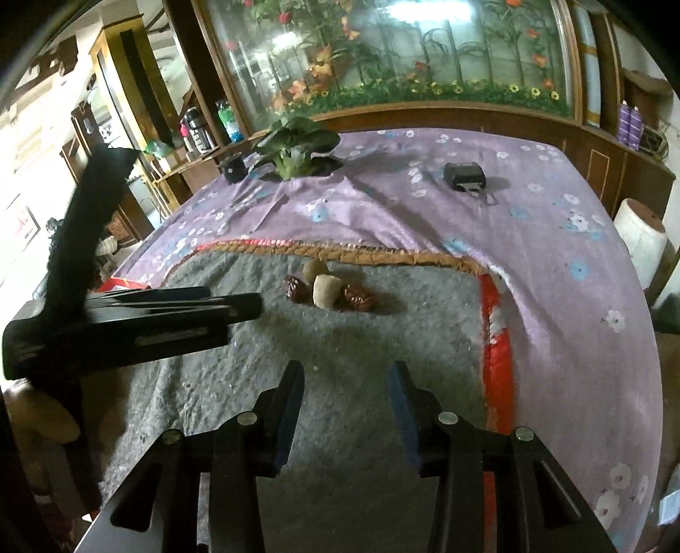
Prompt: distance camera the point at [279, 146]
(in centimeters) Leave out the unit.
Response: 37.4

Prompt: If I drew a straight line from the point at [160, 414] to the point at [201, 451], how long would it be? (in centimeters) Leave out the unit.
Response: 16.3

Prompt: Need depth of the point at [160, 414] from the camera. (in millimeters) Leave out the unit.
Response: 168

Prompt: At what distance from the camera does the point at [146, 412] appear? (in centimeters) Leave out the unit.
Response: 17.5

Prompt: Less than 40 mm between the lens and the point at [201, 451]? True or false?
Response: false

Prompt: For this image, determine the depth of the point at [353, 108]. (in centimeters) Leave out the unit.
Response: 102.7

